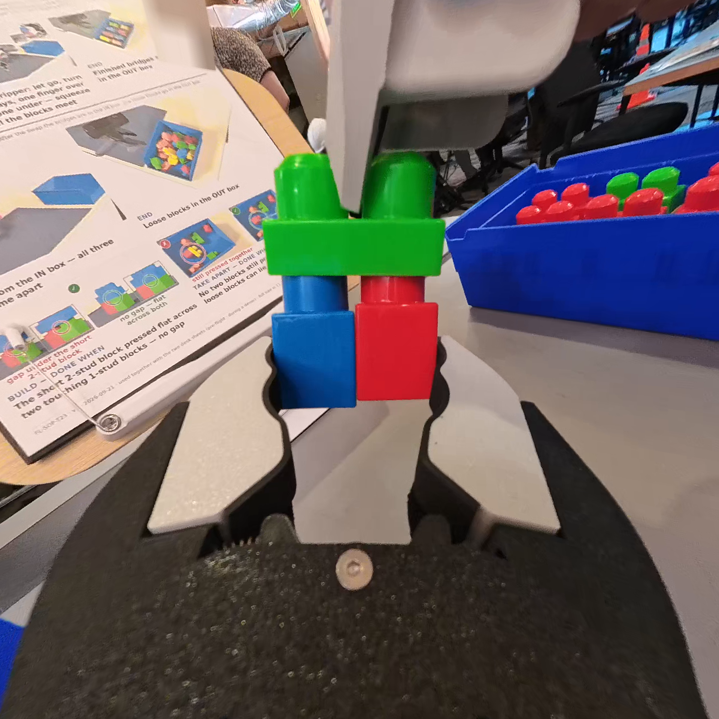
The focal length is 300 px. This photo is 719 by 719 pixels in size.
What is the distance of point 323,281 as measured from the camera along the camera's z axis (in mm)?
111

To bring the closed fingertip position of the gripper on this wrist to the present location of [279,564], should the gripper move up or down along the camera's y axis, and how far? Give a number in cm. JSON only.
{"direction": "down", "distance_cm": 4.3}

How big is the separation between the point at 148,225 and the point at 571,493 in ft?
0.996

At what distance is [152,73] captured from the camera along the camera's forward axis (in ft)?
0.845

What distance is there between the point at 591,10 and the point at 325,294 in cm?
12.6

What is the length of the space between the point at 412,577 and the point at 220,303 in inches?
9.60

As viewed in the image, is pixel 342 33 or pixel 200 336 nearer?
pixel 342 33

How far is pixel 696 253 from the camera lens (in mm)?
201

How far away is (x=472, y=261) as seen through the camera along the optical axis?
0.334 metres

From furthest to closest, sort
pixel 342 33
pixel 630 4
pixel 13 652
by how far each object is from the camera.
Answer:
pixel 13 652 → pixel 630 4 → pixel 342 33

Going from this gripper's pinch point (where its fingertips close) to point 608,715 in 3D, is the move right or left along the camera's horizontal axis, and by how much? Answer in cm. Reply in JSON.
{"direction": "right", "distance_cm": 3.1}

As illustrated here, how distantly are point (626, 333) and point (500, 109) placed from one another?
0.816 feet

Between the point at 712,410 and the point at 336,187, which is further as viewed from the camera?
the point at 712,410

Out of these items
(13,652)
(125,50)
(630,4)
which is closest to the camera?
(630,4)

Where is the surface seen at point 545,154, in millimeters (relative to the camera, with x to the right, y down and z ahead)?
(1081, -1187, 1750)

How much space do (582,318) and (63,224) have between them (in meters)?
0.442

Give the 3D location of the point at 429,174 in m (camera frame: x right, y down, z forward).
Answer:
(0.023, -0.062, 0.100)

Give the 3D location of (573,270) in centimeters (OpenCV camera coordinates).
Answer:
(18.9, -7.8, 26.6)

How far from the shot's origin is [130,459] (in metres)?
0.071

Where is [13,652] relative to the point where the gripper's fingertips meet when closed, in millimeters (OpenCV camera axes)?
(-204, 183, 36)

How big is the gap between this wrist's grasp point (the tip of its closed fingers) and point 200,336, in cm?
15.3

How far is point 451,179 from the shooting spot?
12.274 feet

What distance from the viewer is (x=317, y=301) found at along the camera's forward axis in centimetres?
11.2

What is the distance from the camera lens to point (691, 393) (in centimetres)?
20.9

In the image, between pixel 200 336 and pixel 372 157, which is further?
pixel 200 336

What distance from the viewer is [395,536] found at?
208mm
